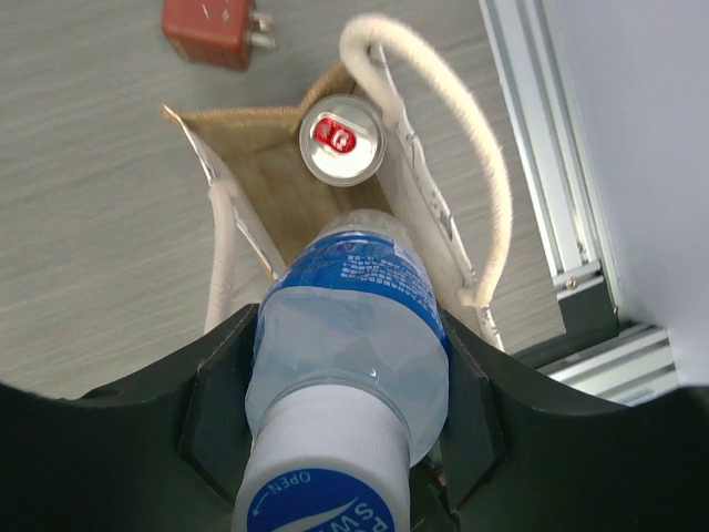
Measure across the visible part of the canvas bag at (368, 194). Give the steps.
Actual size ≈ 13.9 cm
Edges: (215, 224), (504, 168)
Size in the image = √((504 − 215)² + (224 − 168)²) = 294 px
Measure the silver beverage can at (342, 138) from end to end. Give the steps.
Actual size ≈ 5.2 cm
Edges: (342, 95), (342, 186)
Size in the image = 186 − 95 = 91 px
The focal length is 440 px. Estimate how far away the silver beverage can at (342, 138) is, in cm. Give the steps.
Distance from the camera = focal length × actual size / size in the image = 440 × 5.2 / 91 = 25.1 cm
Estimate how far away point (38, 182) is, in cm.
35.5
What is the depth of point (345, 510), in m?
0.07
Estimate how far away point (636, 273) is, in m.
0.47
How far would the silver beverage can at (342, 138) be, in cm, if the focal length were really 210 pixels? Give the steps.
Distance from the camera = focal length × actual size / size in the image = 210 × 5.2 / 91 = 12.0 cm
